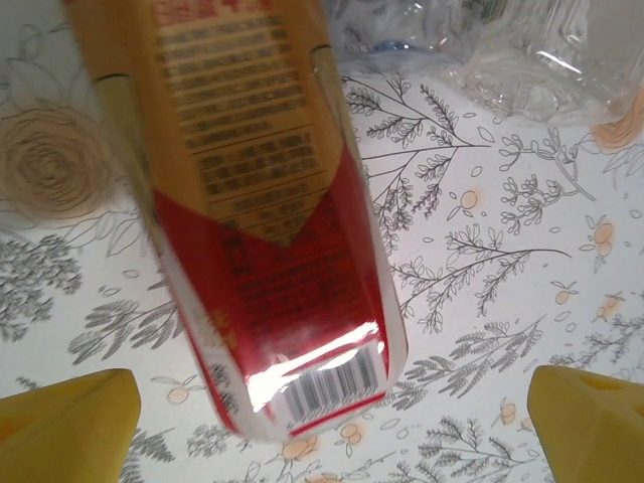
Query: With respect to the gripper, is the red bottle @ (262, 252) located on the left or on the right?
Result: left
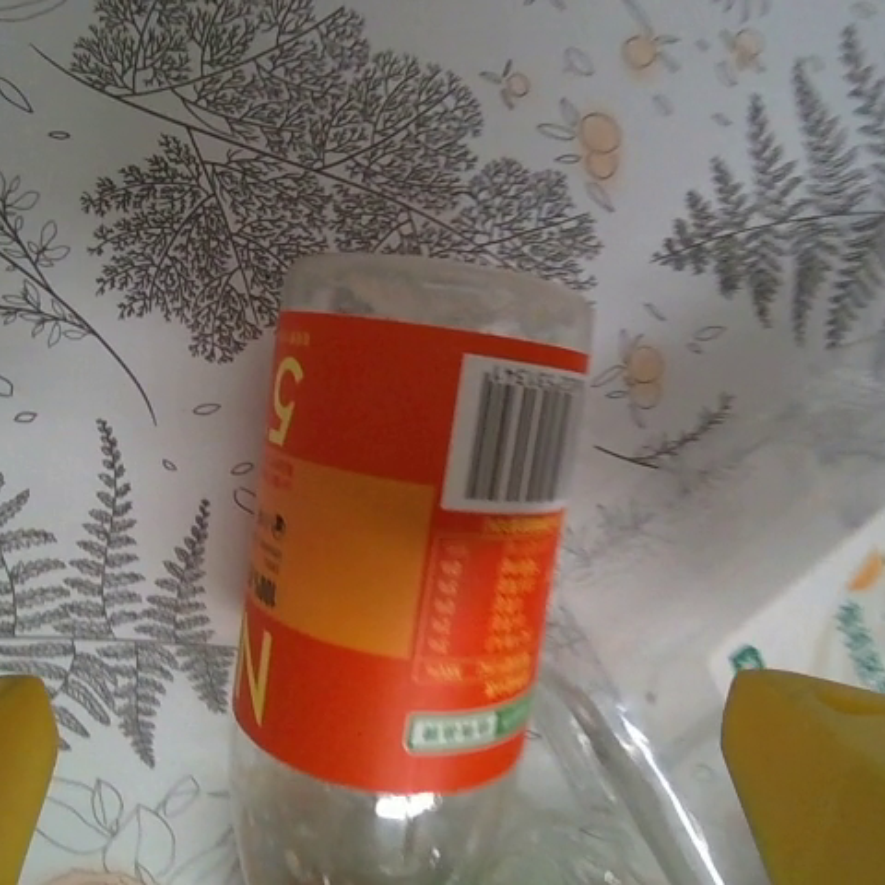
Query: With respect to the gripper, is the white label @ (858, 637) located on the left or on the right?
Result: right
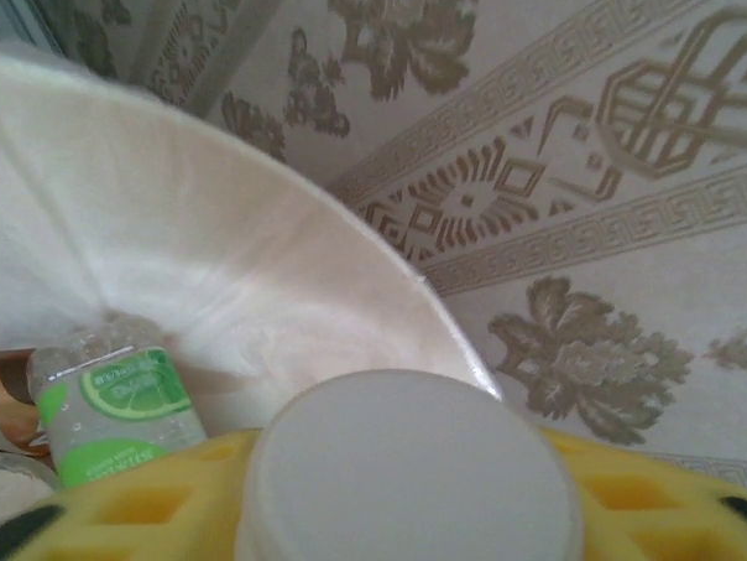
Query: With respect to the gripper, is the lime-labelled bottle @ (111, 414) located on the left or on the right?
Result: left
